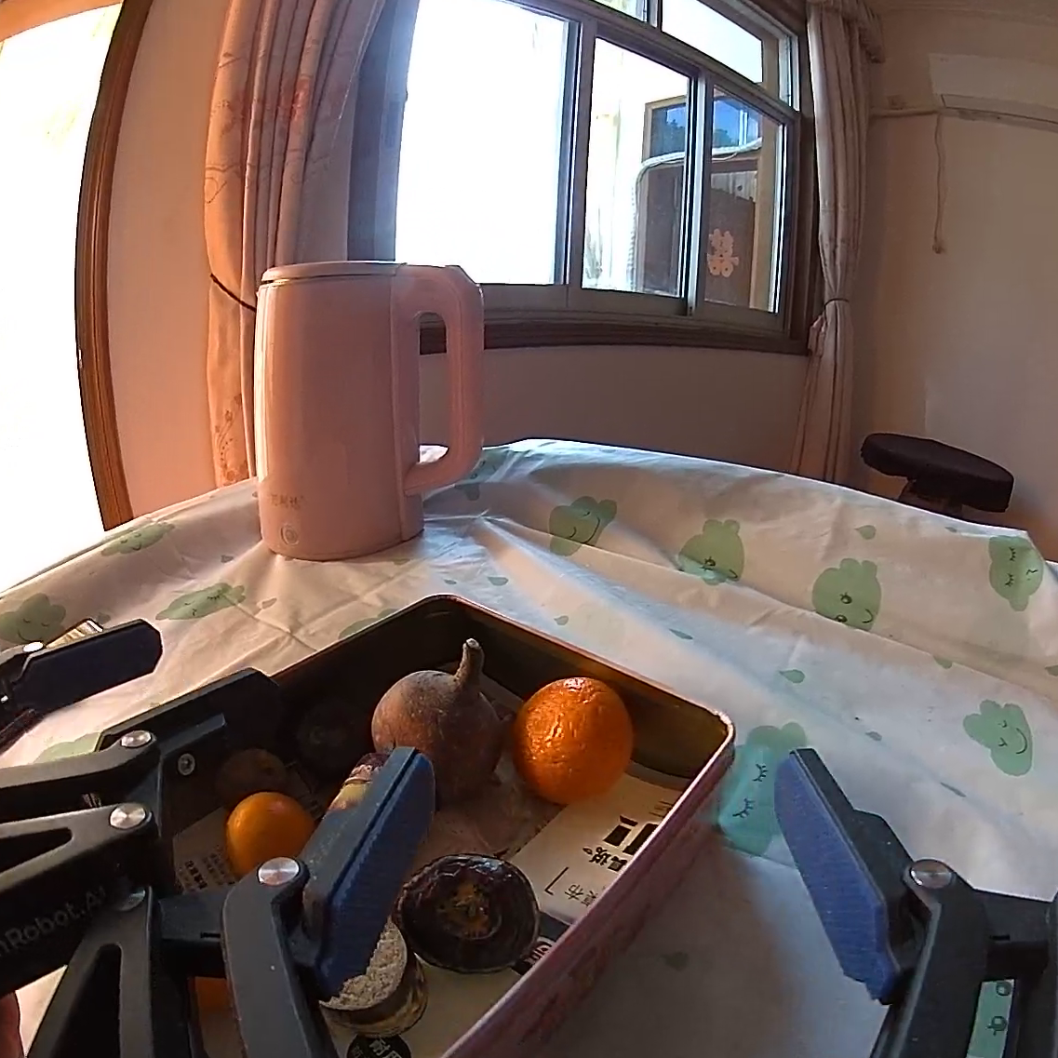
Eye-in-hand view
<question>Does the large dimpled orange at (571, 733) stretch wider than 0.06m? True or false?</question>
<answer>False.</answer>
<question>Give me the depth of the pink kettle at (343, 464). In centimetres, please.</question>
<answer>Maybe 36.0cm.</answer>
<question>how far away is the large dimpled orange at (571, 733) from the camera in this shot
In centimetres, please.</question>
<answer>The camera is 18.9cm from the large dimpled orange at (571, 733).</answer>
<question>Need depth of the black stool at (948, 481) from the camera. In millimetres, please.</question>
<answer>I'd say 1630mm.</answer>
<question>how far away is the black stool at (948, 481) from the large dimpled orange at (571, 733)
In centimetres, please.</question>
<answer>That's roughly 191.4cm.</answer>
